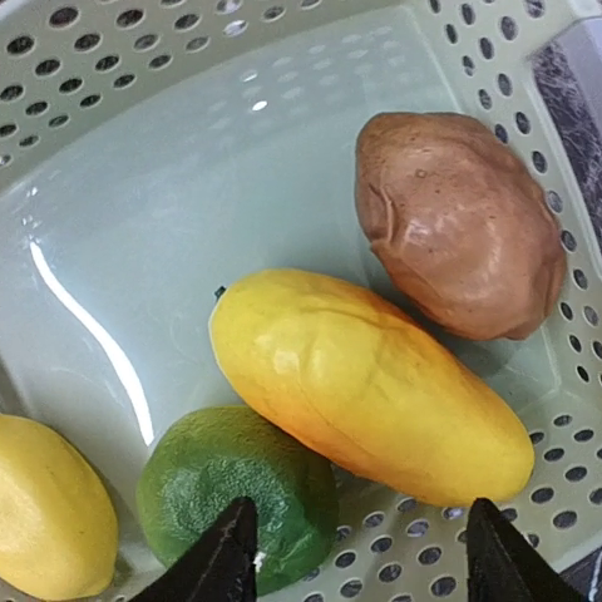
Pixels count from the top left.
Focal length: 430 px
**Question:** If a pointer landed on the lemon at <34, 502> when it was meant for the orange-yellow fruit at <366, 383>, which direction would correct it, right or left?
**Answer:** right

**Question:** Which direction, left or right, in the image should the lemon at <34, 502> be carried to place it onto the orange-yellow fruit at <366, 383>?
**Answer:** right

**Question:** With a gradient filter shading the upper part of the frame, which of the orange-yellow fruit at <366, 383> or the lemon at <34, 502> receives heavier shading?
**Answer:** the orange-yellow fruit

